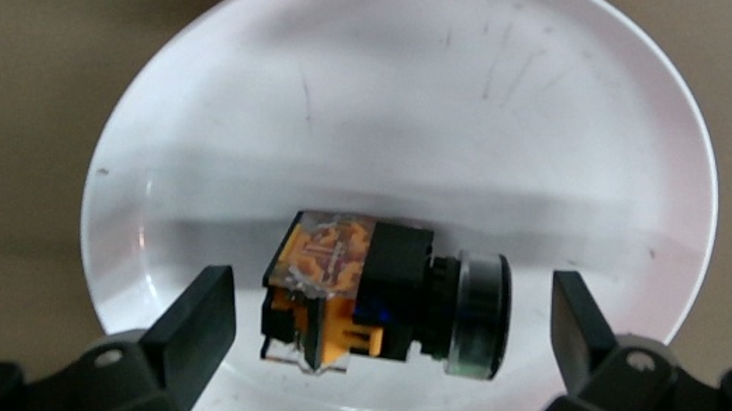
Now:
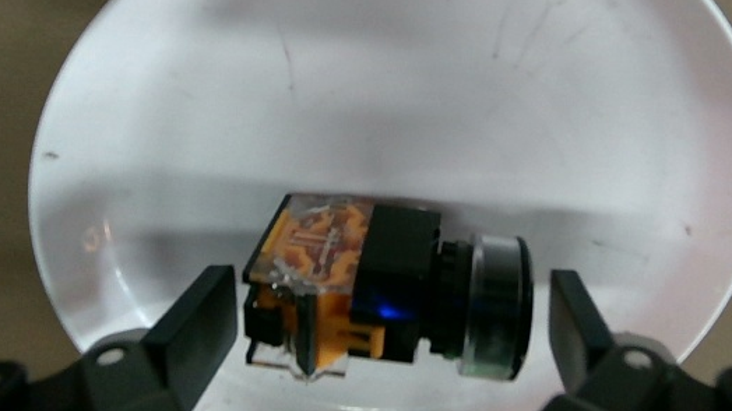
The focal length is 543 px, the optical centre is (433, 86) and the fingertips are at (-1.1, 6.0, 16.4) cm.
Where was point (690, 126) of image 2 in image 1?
[653, 163]
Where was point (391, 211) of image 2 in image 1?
[390, 229]
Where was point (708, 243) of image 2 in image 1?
[669, 266]
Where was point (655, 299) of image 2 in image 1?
[625, 313]
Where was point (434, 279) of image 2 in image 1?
[427, 289]
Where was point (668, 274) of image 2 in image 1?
[634, 292]
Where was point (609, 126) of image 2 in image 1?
[583, 159]
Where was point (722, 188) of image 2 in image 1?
[681, 218]
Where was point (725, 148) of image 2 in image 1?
[683, 184]
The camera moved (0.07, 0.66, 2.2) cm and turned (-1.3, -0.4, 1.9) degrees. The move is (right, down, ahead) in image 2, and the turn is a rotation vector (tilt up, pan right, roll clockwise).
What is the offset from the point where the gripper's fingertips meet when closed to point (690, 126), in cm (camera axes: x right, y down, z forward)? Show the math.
In image 1: (653, 163)
Lens distortion: small
Corrected for the turn = (653, 163) rotated by (1.3, 0.4, -1.9) degrees = (659, 143)
Disparity in x = 659 - 690 = -31 px
Pixels from centre = 659 - 433 = 226 px
Depth = (focal length · move right - pixels from centre · move ahead) / disparity = (543 · 0.07 - 226 · 2.2) / (-31) = (38.01 - 497.2) / (-31) = -459.19 / (-31) = 14.8 cm
Right of the camera = (x - centre x) · depth / focal length = (690 - 433) · 14.8 / 543 = 7.0 cm
Down from the camera = (y - centre y) · depth / focal length = (126 - 86) · 14.8 / 543 = 1.1 cm
From the fingertips = (right, down, depth) - fingertips = (7.0, 1.1, 14.8) - (-1.1, 6.0, 16.4) = (8.1, -4.9, -1.6) cm
Between the fingers? no
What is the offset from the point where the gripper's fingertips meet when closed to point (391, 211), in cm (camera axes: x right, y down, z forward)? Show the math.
In image 1: (390, 229)
Lens distortion: small
Corrected for the turn = (390, 229) rotated by (1.3, 0.4, -1.9) degrees = (399, 217)
Disparity in x = 399 - 391 = 8 px, too small to triangulate
Depth by eye ≈ 14.5 cm
Right of the camera = (x - centre x) · depth / focal length = (391 - 433) · 14.5 / 543 = -1.1 cm
Down from the camera = (y - centre y) · depth / focal length = (211 - 86) · 14.5 / 543 = 3.3 cm
From the fingertips = (right, down, depth) - fingertips = (-1.1, 3.3, 14.5) - (-1.1, 6.0, 16.4) = (0.0, -2.7, -1.9) cm
Between the fingers? no
